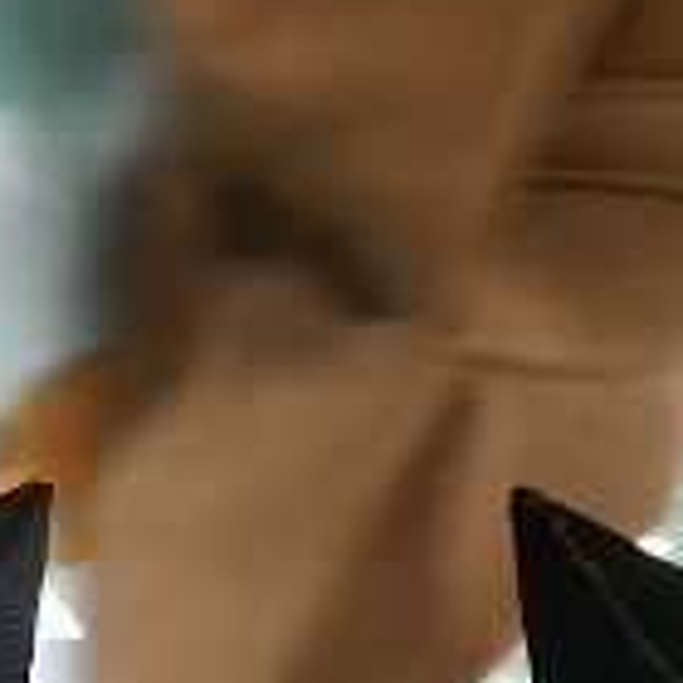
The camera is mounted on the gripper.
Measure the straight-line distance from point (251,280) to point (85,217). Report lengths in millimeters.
It's about 36 mm.
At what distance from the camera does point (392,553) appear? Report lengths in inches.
Estimated at 10.0 in.
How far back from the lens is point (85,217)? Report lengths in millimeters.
Around 165 mm.
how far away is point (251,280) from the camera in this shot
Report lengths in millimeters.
About 192 mm from the camera.
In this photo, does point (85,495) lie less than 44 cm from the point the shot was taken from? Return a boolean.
true
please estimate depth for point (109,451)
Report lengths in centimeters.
Looks like 18.6 cm.
